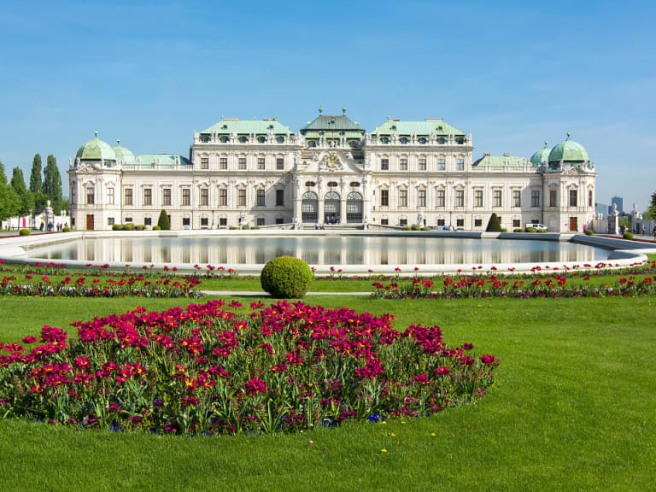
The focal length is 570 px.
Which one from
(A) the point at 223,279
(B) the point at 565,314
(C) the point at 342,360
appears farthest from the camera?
(A) the point at 223,279

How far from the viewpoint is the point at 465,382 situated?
307 inches

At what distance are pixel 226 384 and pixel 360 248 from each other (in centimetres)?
3431

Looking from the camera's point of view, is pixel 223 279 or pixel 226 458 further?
pixel 223 279

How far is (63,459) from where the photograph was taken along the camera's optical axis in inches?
233

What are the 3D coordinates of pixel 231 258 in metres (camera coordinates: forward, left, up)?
(32.32, 5.46, -0.70)

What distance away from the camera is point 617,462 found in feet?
19.5

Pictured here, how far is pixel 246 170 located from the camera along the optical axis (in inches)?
3145

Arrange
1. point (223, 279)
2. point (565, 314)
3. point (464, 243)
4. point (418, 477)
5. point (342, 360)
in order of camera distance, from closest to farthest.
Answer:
point (418, 477), point (342, 360), point (565, 314), point (223, 279), point (464, 243)

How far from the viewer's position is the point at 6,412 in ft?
22.8

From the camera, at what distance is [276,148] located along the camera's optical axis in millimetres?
79943

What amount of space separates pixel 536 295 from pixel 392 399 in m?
11.0

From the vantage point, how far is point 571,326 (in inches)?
517

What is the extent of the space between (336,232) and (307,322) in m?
53.8

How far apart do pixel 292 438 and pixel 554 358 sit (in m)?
5.56

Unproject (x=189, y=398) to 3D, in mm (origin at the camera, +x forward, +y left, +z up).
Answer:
(6521, 1578, -1734)

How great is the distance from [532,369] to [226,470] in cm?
552

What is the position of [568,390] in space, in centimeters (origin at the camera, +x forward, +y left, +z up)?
(811, -340, -205)

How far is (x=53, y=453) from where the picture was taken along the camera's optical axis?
19.8 ft

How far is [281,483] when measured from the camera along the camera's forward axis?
5496 millimetres

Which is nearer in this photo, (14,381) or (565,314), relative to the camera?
(14,381)

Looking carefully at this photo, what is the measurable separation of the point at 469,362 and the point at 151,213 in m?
76.8
